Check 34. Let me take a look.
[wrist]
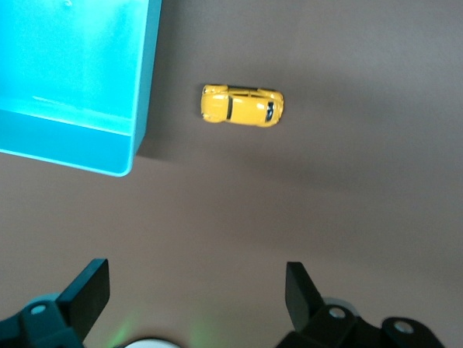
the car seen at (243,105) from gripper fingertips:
25.0 cm
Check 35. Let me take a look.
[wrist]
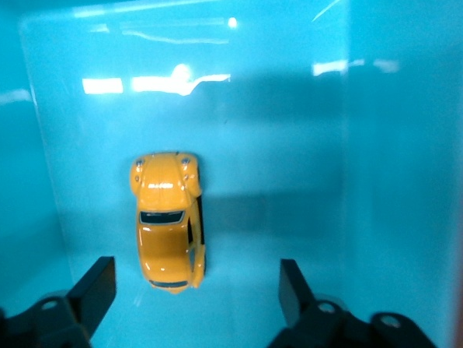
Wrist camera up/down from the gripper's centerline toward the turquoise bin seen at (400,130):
up
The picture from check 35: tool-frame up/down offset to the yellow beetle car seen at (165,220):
up: 2.2 cm
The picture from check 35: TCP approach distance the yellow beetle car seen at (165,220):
3.8 cm
